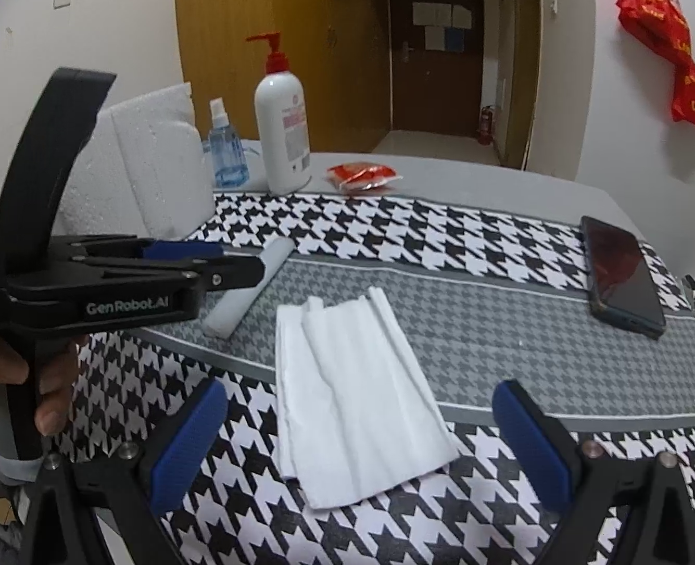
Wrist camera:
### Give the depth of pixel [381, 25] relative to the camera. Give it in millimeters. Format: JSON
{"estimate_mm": 2475}

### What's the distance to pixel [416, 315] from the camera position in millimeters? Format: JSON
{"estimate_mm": 207}

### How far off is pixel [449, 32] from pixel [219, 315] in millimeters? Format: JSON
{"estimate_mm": 3833}

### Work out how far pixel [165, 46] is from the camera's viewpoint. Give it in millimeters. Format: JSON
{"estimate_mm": 1070}

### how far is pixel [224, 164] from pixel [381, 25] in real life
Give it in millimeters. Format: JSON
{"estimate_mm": 3273}

